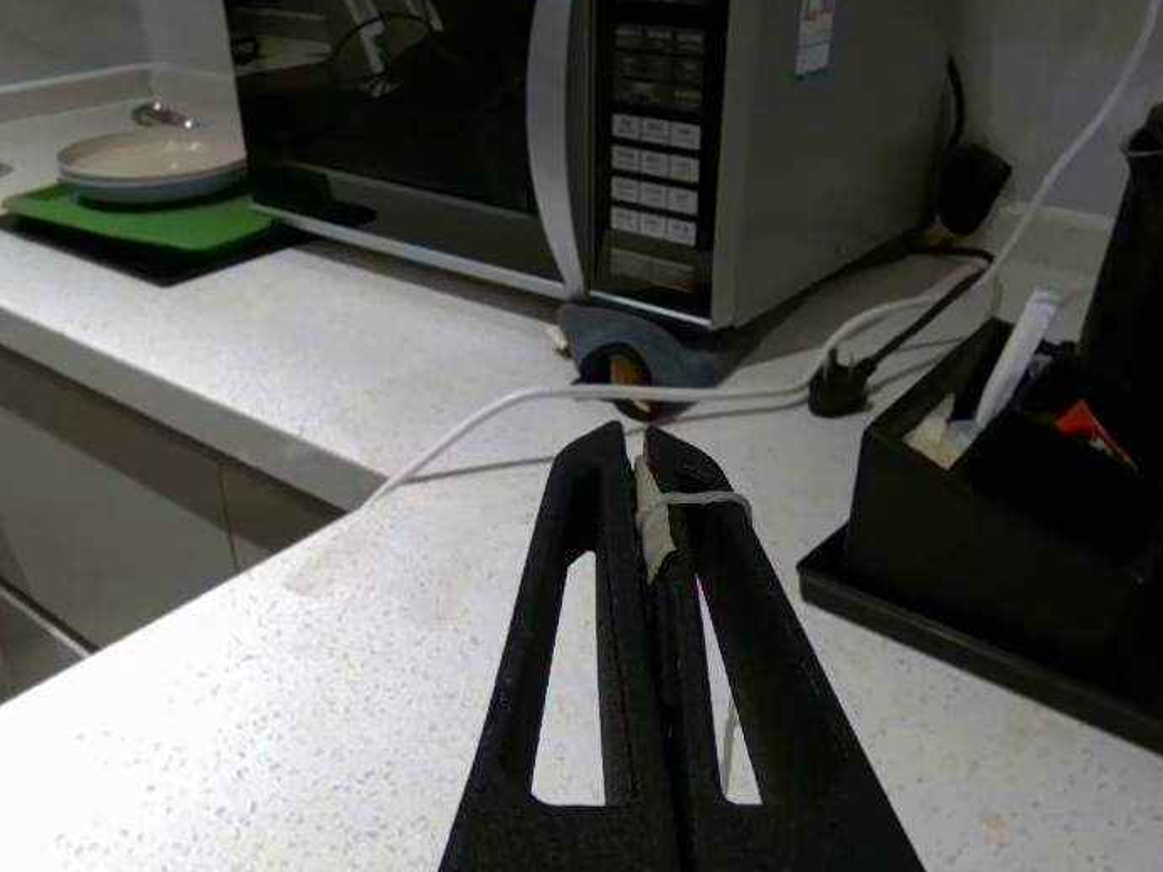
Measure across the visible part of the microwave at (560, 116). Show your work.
True size ≈ 56.0 cm
Edges: (241, 116), (939, 116)
Size in pixels = 939 - 241 = 698 px
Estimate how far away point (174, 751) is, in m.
0.437
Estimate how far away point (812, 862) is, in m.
0.077
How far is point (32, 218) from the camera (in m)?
0.967
